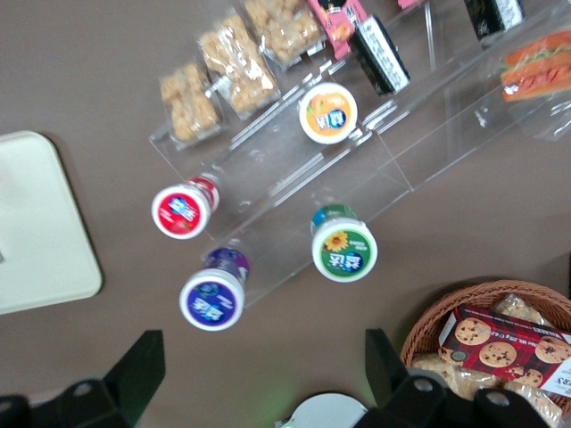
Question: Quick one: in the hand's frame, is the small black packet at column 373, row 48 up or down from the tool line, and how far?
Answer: 7.5 in up.

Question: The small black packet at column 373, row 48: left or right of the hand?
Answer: Right.

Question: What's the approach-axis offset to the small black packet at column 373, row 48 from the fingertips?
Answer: Roughly 8.1 in.

